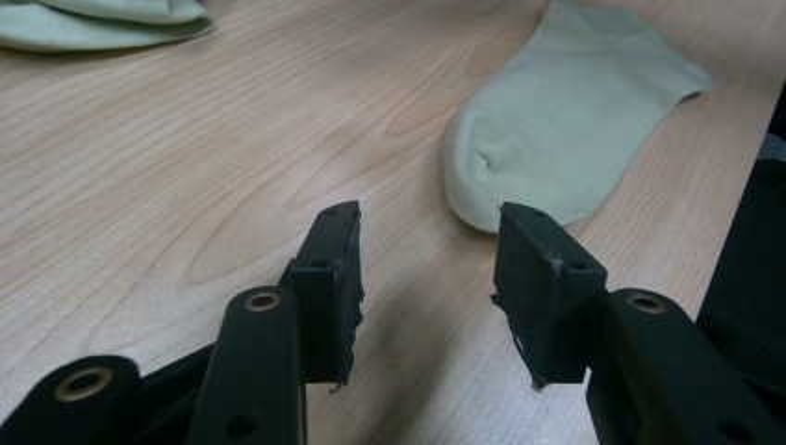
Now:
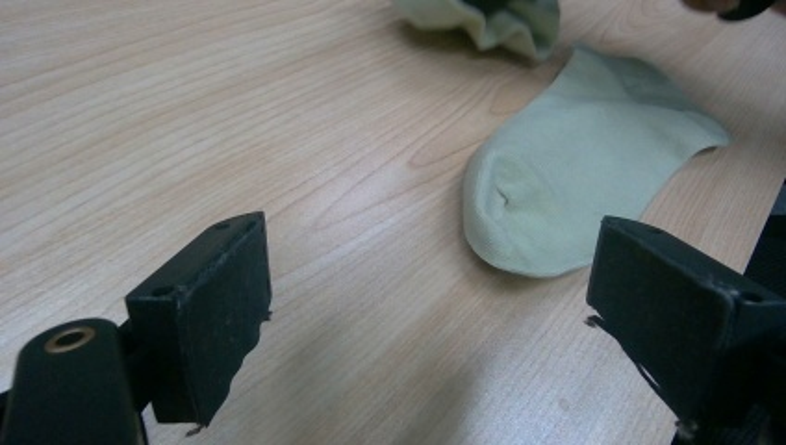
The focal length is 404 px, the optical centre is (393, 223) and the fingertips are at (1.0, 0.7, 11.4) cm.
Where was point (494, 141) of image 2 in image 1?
[472, 104]
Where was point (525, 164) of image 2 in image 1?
[505, 123]
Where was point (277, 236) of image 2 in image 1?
[253, 216]
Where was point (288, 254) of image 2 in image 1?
[265, 235]
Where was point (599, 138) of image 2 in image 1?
[580, 91]
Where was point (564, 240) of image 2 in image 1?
[550, 197]
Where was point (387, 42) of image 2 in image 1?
[354, 10]
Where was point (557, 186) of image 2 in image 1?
[539, 143]
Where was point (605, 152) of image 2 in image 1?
[587, 106]
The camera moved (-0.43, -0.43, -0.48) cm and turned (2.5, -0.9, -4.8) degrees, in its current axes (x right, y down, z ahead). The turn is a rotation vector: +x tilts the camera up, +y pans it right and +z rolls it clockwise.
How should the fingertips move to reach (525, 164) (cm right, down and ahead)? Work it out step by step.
In image 1: (505, 123)
Lens distortion: small
Corrected for the turn = (505, 123) rotated by (-2.5, 0.9, 4.8) degrees = (518, 151)
Parallax in y = 151 - 164 = -13 px
Pixels from centre = 151 - 223 = -72 px
Depth = (focal length * move down - pixels from centre * move ahead) / parallax = (404 * (-0.43) - (-72) * (-0.48)) / (-13) = (-173.72 - 34.56) / (-13) = -208.28 / (-13) = 16.0 cm
Right of the camera = (x - centre x) * depth / focal length = (525 - 393) * 16.0 / 404 = 5.2 cm
Down from the camera = (y - centre y) * depth / focal length = (164 - 223) * 16.0 / 404 = -2.3 cm
Offset = (right, down, depth) - fingertips = (5.2, -2.3, 16.0) - (1.0, 0.7, 11.4) = (4.2, -3.0, 4.6) cm
Would the fingertips close on that exact spot? no
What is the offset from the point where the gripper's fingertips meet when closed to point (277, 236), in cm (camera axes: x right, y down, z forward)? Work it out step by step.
In image 1: (253, 216)
Lens distortion: small
Corrected for the turn = (253, 216) rotated by (-2.5, 0.9, 4.8) degrees = (260, 222)
Parallax in x = 260 - 277 = -17 px
Pixels from centre = 260 - 393 = -133 px
Depth = (focal length * move right - pixels from centre * move ahead) / parallax = (404 * (-0.43) - (-133) * (-0.48)) / (-17) = (-173.72 - 63.84) / (-17) = -237.56 / (-17) = 14.0 cm
Right of the camera = (x - centre x) * depth / focal length = (277 - 393) * 14.0 / 404 = -4.0 cm
Down from the camera = (y - centre y) * depth / focal length = (236 - 223) * 14.0 / 404 = 0.5 cm
Offset = (right, down, depth) - fingertips = (-4.0, 0.5, 14.0) - (1.0, 0.7, 11.4) = (-5.0, -0.2, 2.6) cm
Would the fingertips close on that exact spot? no
